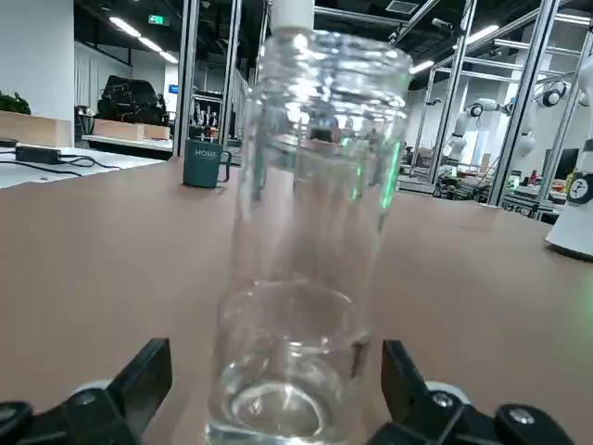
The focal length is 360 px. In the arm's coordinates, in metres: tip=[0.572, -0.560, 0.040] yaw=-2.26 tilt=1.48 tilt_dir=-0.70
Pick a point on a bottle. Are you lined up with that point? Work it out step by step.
Bottle: pixel (294, 268)
Spot straight below the gripper: (279, 344)
Offset right in the picture ≈ 0.002 m
Offset up in the picture ≈ 0.012 m
Picture right, in the arm's axes = (cos(yaw), sin(yaw)) = (cos(-2.26), sin(-2.26)) = (-0.636, -0.772)
Picture up, in the arm's axes = (-sin(yaw), cos(yaw)) = (0.772, -0.636)
Move = offset right * picture right + offset up * picture up = 0.002 * (-0.636, -0.772) + 0.012 * (0.772, -0.636) = (0.008, -0.009) m
Goal = tip + move = (0.572, -0.560) + (0.008, -0.009) = (0.580, -0.569) m
Length of the move = sqrt(0.008^2 + (-0.009)^2) = 0.012 m
Lined up (within 0.02 m)? 0.012 < 0.02, so yes
